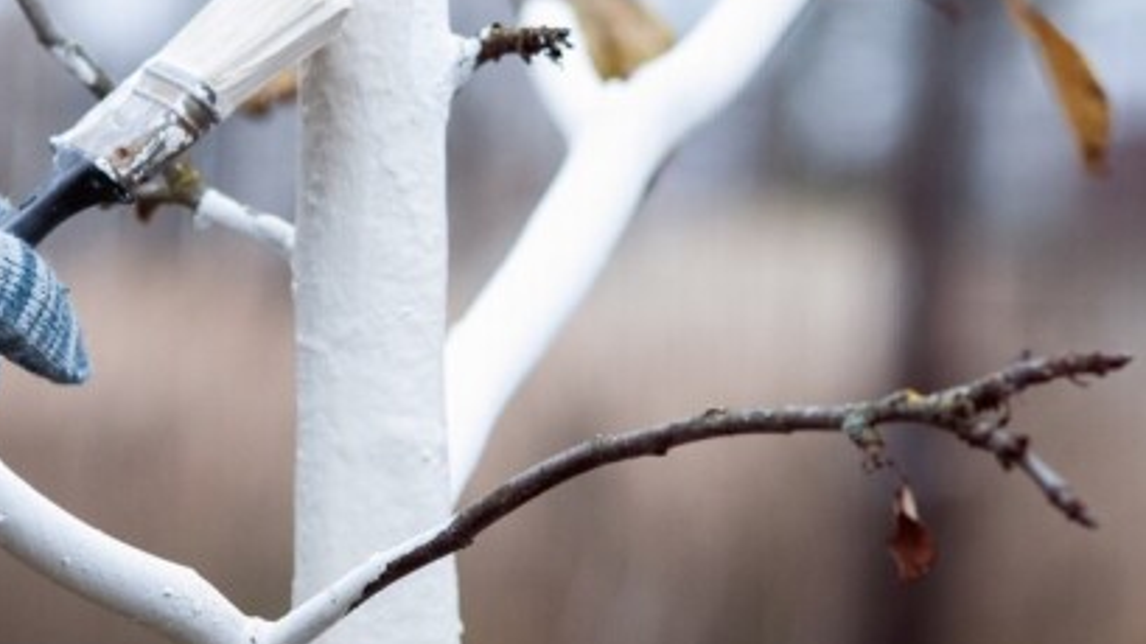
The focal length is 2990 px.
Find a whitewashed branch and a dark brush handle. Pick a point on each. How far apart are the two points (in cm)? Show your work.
Whitewashed branch: at (609, 191), depth ≈ 109.3 cm
Dark brush handle: at (63, 197), depth ≈ 87.1 cm
Difference across the image ≈ 17.4 cm
Depth difference = 109.3 - 87.1 = 22.2 cm
Total distance = √(difference across the image² + depth difference²) = √(17.4² + 22.2²) = 28.2 cm
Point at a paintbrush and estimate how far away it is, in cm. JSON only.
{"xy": [186, 91], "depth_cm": 87.4}
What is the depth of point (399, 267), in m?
0.942
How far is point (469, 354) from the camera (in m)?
1.038
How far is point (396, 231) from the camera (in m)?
0.941
